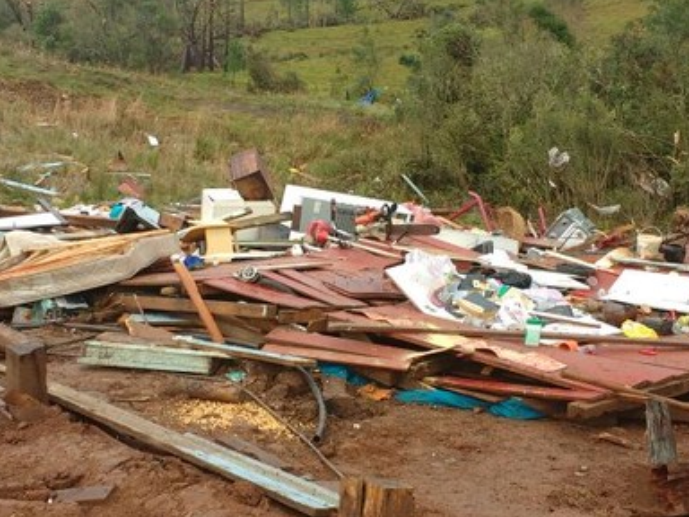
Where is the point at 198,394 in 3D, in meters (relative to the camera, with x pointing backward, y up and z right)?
(-6.14, -0.87, -0.94)

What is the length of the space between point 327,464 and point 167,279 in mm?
3038

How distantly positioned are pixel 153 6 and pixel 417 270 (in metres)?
33.0

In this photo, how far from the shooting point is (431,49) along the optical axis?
18.5 metres

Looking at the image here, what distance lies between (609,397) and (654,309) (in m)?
1.94

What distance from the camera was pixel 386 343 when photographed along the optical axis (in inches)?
262

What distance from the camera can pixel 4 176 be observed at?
50.4ft

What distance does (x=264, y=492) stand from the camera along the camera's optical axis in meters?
4.29

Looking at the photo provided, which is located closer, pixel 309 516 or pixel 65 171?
pixel 309 516

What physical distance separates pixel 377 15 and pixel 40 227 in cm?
4748

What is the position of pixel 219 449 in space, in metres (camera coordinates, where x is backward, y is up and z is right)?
(-4.78, -0.96, -0.62)

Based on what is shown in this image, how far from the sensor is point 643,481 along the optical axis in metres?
5.01

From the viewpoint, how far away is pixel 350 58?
41.8 meters

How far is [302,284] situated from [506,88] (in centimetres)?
1056

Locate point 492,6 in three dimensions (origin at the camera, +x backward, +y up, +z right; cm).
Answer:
(-2543, 665, 390)

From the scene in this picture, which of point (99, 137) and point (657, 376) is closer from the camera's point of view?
point (657, 376)

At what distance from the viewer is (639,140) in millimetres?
15105

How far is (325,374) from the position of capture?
651 centimetres

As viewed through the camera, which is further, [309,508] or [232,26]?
[232,26]

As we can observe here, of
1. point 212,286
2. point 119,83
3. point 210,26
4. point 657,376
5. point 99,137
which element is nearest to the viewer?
point 657,376

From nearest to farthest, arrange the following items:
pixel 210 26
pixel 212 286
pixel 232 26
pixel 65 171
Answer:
1. pixel 212 286
2. pixel 65 171
3. pixel 210 26
4. pixel 232 26

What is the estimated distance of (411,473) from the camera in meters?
5.17

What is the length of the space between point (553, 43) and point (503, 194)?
4.11 metres
